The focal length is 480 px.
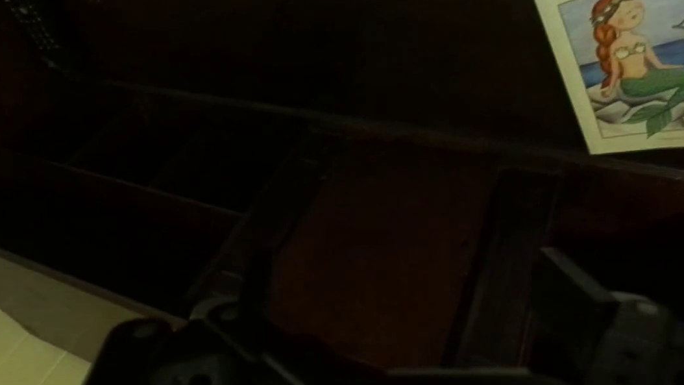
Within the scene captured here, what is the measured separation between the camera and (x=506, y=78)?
0.385 metres

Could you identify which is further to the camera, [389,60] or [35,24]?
[35,24]

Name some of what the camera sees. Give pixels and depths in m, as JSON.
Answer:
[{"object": "book", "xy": [577, 98], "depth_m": 0.354}]

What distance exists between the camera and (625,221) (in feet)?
1.429

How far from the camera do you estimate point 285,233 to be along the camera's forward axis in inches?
16.14

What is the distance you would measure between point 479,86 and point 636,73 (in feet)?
0.362

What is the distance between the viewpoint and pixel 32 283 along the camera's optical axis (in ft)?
1.412

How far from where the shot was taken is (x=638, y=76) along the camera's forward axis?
323 millimetres

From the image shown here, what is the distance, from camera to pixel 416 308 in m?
0.347

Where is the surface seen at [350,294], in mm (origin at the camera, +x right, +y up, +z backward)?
(6, -78, -362)

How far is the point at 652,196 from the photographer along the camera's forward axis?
0.407 meters

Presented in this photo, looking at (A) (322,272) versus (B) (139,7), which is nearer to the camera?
(A) (322,272)

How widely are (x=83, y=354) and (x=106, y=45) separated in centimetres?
39.0

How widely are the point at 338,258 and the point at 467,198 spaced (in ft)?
0.409

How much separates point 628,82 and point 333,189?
238 mm

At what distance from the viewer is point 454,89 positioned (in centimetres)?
41.1

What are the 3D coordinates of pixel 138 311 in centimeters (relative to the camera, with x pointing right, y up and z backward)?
(-15.6, -9.1, -35.5)

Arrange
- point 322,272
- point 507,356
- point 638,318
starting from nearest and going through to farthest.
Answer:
point 638,318
point 507,356
point 322,272
